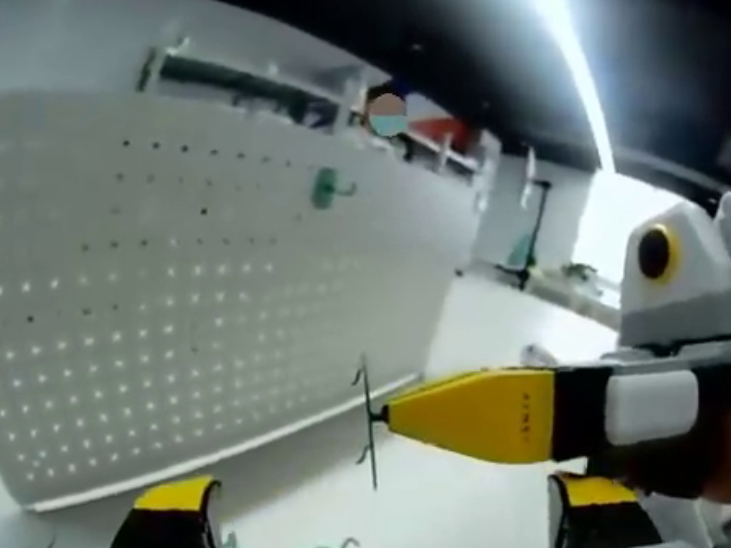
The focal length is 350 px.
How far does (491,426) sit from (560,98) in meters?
4.43

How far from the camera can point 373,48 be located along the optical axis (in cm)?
309.4

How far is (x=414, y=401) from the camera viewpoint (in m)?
0.09

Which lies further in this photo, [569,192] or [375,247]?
[569,192]

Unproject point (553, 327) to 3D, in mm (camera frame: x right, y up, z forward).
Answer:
(781, -207, 1284)

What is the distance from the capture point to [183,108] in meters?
0.23

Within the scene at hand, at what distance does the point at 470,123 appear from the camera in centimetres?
457.3

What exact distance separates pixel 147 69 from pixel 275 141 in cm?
251.4

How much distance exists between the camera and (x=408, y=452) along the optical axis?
43.5 centimetres

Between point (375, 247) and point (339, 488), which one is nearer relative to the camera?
point (339, 488)

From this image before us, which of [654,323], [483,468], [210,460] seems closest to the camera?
[654,323]

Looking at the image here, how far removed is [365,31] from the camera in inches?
110.89

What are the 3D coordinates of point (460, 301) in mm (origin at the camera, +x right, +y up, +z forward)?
(378, -107, 1353)

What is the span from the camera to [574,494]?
0.07 m

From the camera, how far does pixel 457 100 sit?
13.146ft

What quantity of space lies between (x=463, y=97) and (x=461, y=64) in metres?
0.75

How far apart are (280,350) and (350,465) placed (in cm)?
17.1

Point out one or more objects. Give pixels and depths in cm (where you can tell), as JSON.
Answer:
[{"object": "table", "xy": [426, 524], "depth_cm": 30.9}, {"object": "thin green hook", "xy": [370, 421]}, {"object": "white pegboard", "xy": [162, 278], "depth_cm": 25.7}]
